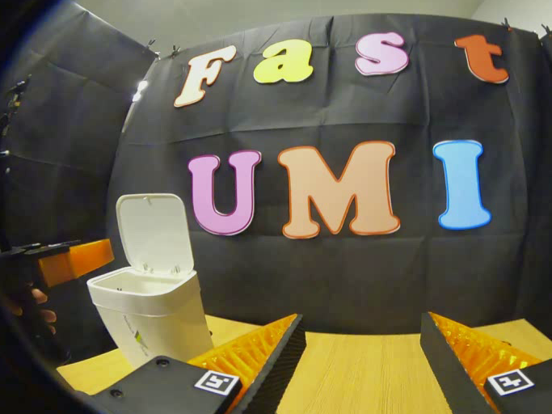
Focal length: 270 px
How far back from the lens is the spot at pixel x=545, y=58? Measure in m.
0.468 m
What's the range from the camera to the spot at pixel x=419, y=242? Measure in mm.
626 mm
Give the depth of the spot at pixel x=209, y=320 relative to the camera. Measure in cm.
86.3 cm
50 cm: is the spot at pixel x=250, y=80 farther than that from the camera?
yes
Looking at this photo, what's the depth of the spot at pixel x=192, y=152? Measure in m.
0.955 m
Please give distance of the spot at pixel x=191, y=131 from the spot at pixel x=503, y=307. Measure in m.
1.259 m
